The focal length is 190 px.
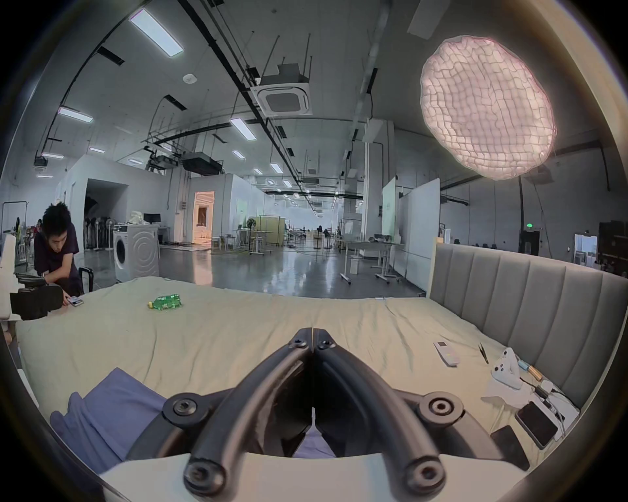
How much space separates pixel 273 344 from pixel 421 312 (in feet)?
2.341

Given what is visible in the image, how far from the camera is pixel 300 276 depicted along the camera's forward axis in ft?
11.364

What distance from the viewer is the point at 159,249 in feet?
7.098

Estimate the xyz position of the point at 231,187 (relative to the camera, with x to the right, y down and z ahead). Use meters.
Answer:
(-3.210, -2.481, 6.467)

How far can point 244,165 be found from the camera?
7.333m

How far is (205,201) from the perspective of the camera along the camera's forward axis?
6658mm

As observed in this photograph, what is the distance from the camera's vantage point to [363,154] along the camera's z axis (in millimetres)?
6402

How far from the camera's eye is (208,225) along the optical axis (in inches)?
266.16

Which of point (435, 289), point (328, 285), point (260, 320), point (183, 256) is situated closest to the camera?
point (260, 320)

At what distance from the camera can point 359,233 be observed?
23.217 feet

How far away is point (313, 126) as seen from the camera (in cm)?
592.2

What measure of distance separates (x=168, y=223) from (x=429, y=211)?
324.89 inches

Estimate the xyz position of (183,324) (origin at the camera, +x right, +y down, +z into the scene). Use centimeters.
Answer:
(-49.6, 27.7, 55.8)

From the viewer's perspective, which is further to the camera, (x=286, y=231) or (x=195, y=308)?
(x=286, y=231)

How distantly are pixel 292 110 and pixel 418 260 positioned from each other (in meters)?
3.708

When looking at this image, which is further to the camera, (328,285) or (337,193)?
(337,193)

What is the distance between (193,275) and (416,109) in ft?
23.100

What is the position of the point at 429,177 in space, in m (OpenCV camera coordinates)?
(5.027, -3.187, 6.673)

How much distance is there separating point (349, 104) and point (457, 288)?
19.502 feet

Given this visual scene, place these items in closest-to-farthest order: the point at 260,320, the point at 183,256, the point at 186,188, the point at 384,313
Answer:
the point at 260,320 → the point at 384,313 → the point at 183,256 → the point at 186,188

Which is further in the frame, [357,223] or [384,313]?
[357,223]

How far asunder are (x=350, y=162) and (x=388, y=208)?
12.940 ft

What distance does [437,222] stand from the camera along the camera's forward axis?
2.266 metres
